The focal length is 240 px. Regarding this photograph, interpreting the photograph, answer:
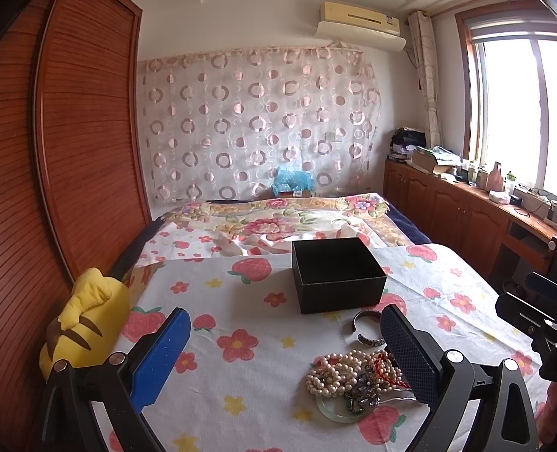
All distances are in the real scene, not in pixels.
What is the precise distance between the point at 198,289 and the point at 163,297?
0.065 meters

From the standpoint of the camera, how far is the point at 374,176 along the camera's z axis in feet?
7.397

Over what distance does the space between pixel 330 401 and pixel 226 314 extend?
0.197 metres

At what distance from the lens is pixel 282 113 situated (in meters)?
1.964

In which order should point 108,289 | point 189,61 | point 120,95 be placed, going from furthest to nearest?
point 189,61 → point 120,95 → point 108,289

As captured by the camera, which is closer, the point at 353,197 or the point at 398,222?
the point at 398,222

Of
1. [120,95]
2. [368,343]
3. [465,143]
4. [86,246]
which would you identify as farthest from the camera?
[465,143]

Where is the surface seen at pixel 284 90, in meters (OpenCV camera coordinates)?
(0.040, -1.232, 1.868)

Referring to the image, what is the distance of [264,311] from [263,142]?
6.398ft

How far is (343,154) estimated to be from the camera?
213.9cm

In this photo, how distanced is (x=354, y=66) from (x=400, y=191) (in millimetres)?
1301

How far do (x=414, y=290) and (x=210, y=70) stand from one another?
2218 millimetres

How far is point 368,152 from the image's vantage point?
2.136 metres

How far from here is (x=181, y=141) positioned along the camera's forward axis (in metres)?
1.950

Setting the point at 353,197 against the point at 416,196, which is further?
the point at 416,196

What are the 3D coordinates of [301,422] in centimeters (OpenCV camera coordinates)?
(2.2, 19.9, 17.5)

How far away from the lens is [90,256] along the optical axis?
696 mm

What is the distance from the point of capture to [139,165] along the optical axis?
1.133m

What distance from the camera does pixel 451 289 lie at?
0.339 m

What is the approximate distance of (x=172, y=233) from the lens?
108.8 cm

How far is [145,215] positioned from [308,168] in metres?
1.520

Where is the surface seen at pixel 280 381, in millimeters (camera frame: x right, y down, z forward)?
(1, 176, 225)

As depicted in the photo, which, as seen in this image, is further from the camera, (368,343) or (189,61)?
(189,61)
